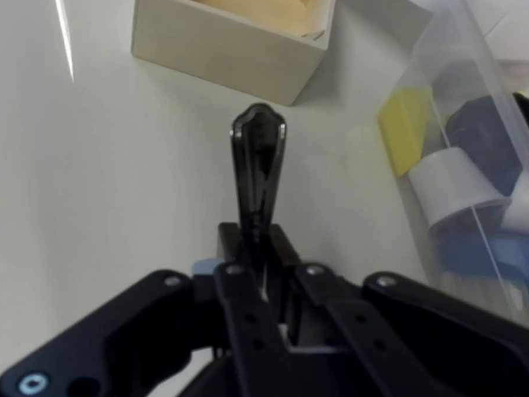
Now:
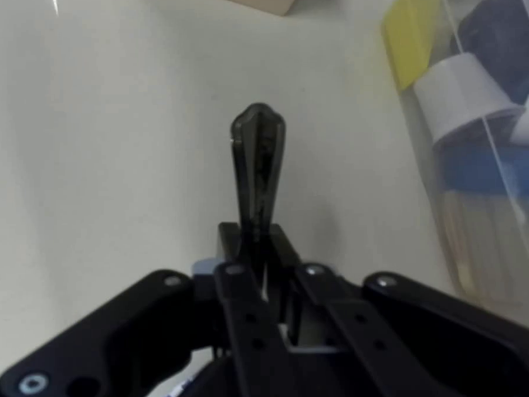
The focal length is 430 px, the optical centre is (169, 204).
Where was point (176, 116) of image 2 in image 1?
[191, 192]
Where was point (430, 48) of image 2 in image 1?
[422, 141]
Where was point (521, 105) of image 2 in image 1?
[507, 196]
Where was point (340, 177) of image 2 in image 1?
[342, 255]
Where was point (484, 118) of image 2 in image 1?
[474, 207]
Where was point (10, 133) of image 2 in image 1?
[38, 202]
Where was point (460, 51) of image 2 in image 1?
[447, 144]
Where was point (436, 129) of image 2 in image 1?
[431, 214]
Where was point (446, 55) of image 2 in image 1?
[437, 148]
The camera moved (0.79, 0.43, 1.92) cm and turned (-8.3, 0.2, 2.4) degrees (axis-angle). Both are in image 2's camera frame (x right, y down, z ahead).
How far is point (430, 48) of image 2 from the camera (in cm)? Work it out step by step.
In image 1: (422, 141)
Lens distortion: small
With the camera's turn undone = (422, 141) rotated by (8.3, -0.2, -2.4) degrees = (424, 65)
Disparity in y = 65 - 48 = 17 px
Pixels from centre = 65 - 204 = -139 px
Depth = (focal length * move down - pixels from centre * move ahead) / disparity = (430 * 0.43 - (-139) * 1.92) / 17 = (184.9 - (-266.88)) / 17 = 451.78 / 17 = 26.6 cm
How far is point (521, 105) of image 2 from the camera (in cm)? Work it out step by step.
In image 1: (507, 196)
Lens distortion: small
With the camera's turn undone = (507, 196) rotated by (8.3, -0.2, -2.4) degrees = (508, 119)
Disparity in y = 119 - 105 = 14 px
Pixels from centre = 119 - 204 = -85 px
Depth = (focal length * move down - pixels from centre * move ahead) / disparity = (430 * 0.43 - (-85) * 1.92) / 14 = (184.9 - (-163.2)) / 14 = 348.1 / 14 = 24.9 cm
